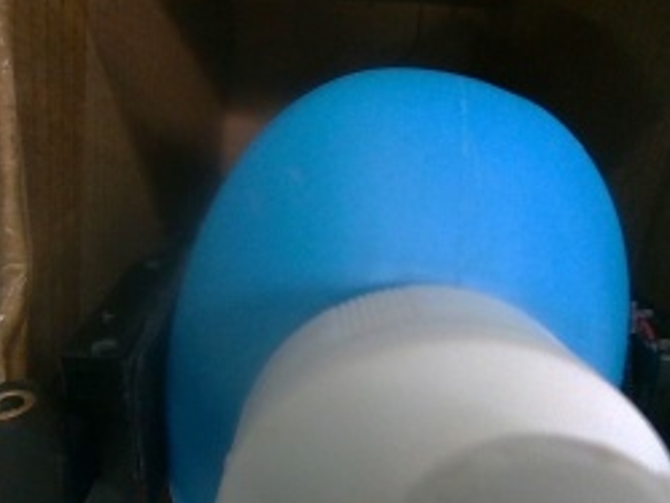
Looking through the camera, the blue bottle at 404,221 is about 0.065 metres away.
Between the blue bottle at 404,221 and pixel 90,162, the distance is 0.055 metres.
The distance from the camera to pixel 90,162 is 0.091 metres.
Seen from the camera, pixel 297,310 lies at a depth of 0.065 metres.
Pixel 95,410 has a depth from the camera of 0.066 metres.
